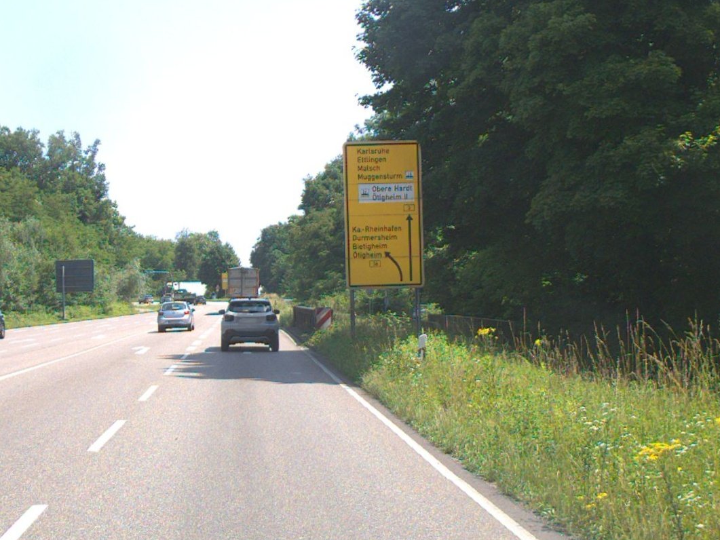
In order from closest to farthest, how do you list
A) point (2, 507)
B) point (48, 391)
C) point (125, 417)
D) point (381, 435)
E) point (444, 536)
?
point (444, 536) < point (2, 507) < point (381, 435) < point (125, 417) < point (48, 391)

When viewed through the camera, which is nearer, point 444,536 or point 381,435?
point 444,536

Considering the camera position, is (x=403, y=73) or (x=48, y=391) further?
(x=403, y=73)

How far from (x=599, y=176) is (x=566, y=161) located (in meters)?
1.08

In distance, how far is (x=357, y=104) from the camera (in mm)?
32789

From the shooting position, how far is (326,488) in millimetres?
9277

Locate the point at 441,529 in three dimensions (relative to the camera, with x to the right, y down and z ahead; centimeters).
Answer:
(56, 172, 765)

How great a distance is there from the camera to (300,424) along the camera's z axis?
1403cm

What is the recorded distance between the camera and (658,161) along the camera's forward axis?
71.3 ft

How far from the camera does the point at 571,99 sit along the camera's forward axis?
23.0m

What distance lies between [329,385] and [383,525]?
40.0 ft

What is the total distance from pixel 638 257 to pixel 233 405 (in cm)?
1836

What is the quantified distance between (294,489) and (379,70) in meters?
25.7

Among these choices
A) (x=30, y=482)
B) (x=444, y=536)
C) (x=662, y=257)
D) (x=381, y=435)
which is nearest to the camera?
(x=444, y=536)

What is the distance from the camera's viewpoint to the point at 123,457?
35.0 feet

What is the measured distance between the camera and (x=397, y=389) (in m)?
16.6

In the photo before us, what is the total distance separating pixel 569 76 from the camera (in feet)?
76.0

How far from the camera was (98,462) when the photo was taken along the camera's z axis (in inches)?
404

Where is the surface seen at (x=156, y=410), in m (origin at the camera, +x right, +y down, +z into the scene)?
(-2.91, 1.91, 15.45)

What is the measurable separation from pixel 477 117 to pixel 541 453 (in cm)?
1915

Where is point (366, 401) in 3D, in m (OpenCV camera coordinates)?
(0.10, 1.97, 17.33)

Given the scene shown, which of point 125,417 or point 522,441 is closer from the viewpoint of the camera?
point 522,441

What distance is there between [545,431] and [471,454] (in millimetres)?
996
